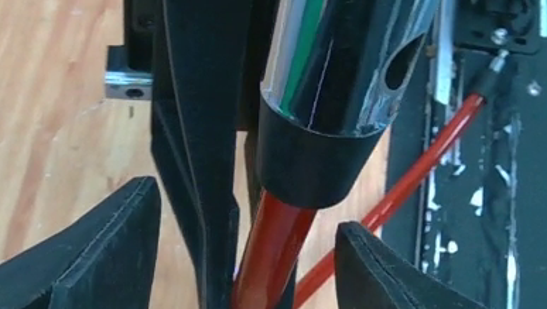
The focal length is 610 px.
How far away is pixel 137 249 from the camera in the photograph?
117 mm

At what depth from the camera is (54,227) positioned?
44.4 centimetres

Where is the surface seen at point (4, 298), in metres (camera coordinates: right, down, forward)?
(-0.038, 0.020, 0.084)

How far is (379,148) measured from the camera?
484 millimetres

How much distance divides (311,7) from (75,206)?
1.296 feet

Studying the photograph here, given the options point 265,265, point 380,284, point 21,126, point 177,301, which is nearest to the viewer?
point 380,284

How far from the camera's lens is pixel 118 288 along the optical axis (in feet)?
0.32

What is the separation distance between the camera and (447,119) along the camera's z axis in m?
0.49

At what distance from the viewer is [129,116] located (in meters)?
0.48

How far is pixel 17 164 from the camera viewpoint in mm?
459

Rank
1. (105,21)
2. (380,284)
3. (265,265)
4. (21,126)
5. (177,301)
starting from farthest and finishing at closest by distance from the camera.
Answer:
(105,21) → (21,126) → (177,301) → (265,265) → (380,284)

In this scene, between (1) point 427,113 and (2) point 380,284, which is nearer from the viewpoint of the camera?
(2) point 380,284

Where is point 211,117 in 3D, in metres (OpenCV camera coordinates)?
(-0.016, -0.009, 0.152)

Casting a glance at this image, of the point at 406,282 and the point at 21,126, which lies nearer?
the point at 406,282

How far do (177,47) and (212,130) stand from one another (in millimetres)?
23

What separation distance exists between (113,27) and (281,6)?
0.43 m

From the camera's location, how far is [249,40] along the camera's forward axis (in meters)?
0.15

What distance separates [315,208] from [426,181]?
37.1 cm

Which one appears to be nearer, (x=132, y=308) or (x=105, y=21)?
(x=132, y=308)

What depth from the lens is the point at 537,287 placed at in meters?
0.45

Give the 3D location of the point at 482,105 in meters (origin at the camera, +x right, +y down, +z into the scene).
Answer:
(0.166, -0.039, 0.497)

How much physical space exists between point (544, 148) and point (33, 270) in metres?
0.47
